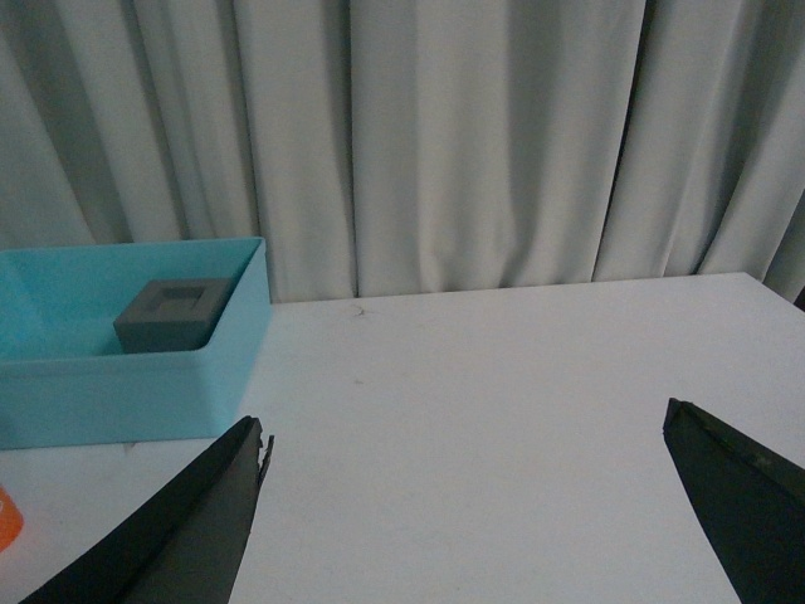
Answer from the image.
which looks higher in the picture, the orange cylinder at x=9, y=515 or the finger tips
The finger tips are higher in the picture.
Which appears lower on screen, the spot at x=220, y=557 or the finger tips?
The spot at x=220, y=557 is lower in the 2D image.
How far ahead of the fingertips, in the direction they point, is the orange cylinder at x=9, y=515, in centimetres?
Looks like 16.5 cm.
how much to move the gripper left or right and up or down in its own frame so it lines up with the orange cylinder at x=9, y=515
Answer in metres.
Shift 0.301 m to the left and 0.248 m down.
